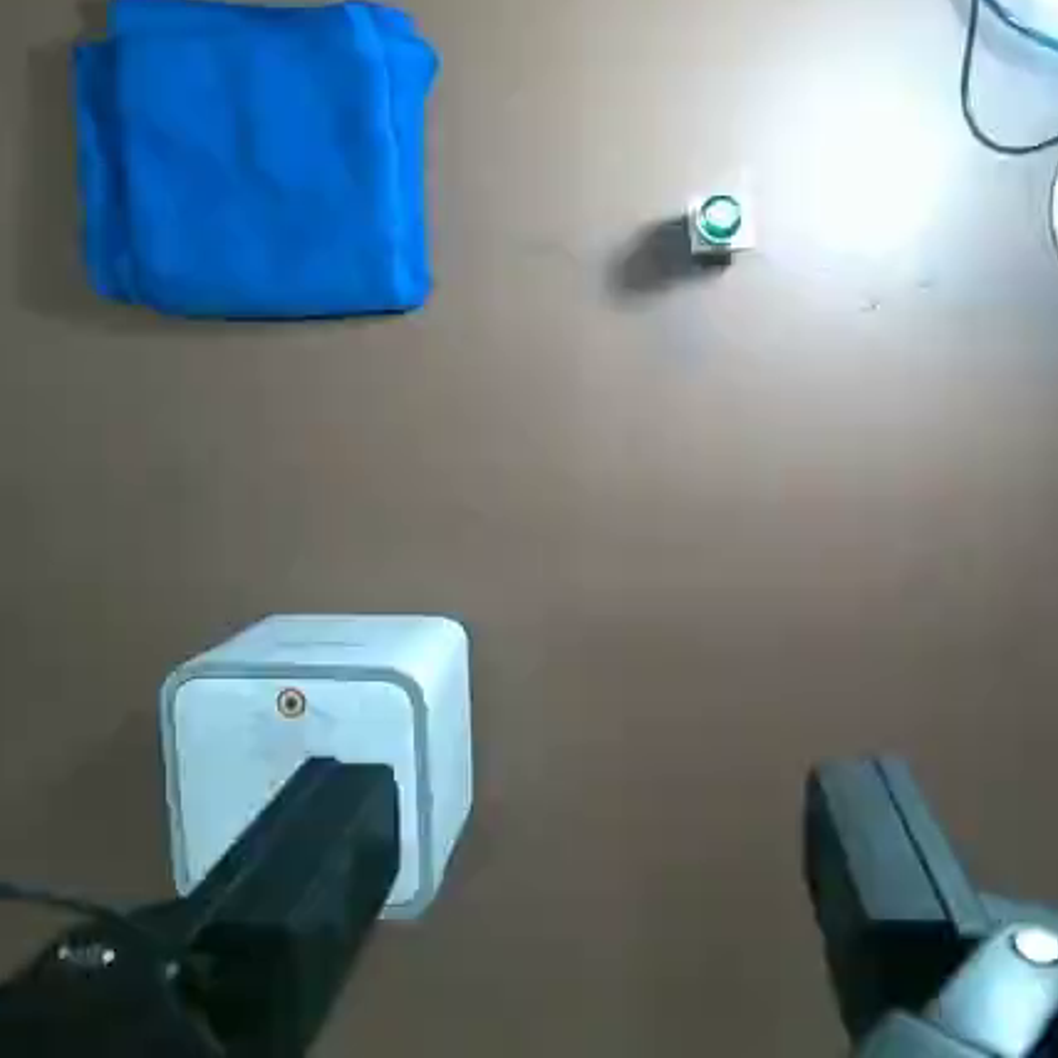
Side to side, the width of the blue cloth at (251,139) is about 0.207 meters.
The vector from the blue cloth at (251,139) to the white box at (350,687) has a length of 0.325 meters.
